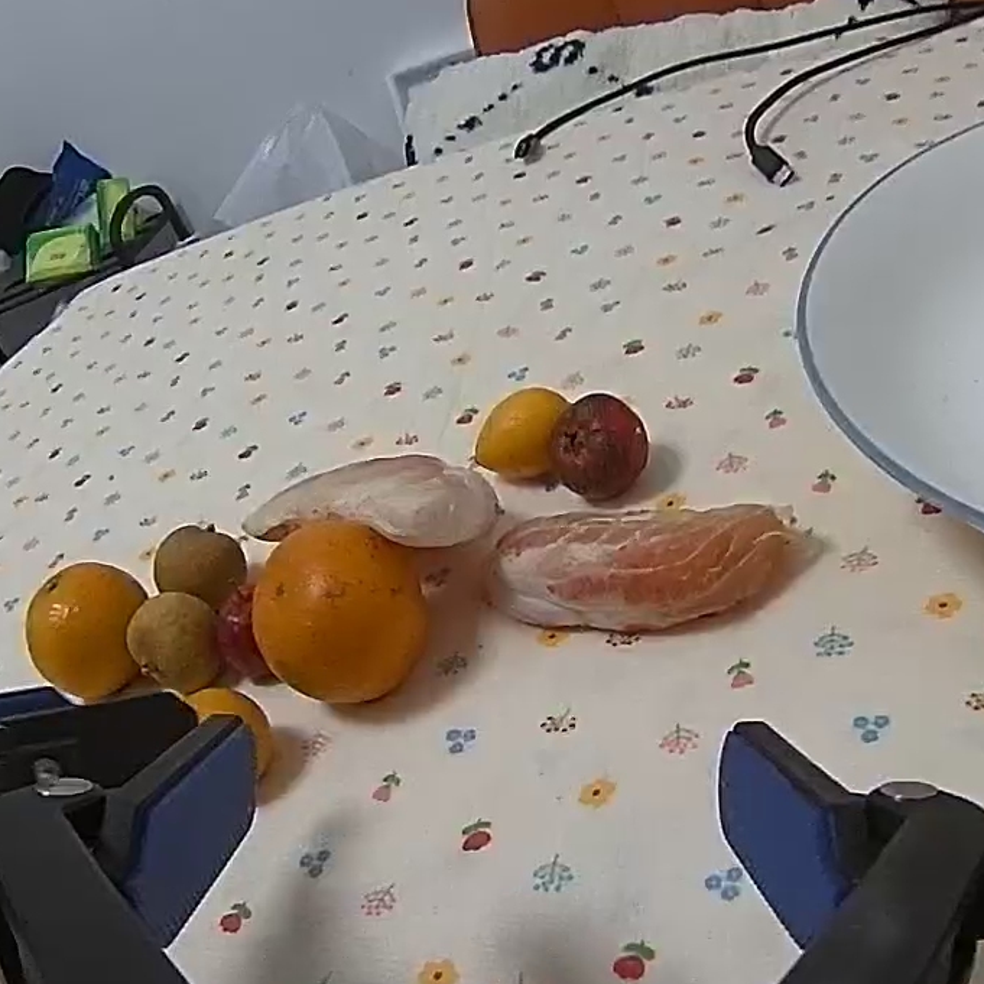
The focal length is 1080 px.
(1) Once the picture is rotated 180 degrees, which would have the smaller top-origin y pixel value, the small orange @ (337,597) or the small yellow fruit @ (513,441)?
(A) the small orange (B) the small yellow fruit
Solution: A
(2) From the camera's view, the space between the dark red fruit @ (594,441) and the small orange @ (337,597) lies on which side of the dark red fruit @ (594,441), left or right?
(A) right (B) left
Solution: B
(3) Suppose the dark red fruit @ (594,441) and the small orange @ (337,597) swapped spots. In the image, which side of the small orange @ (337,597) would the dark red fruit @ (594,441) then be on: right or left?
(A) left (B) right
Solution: A
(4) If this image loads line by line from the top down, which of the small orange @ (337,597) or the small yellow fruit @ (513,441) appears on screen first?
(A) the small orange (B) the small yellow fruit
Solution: B
